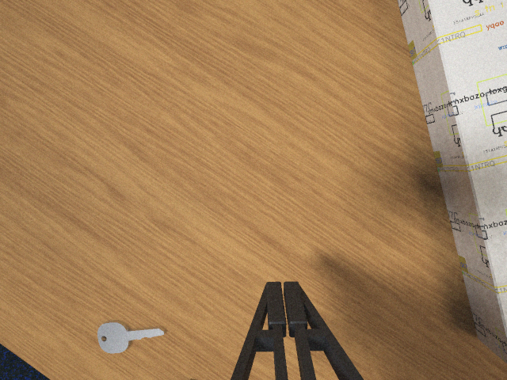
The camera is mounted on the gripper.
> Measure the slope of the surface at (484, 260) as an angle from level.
89 deg.
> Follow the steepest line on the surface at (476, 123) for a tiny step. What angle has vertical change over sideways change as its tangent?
0 deg.
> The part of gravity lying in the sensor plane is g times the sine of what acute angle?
7 deg.
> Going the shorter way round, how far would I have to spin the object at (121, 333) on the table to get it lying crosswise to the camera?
8 deg.
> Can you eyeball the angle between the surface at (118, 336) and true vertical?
90 deg.
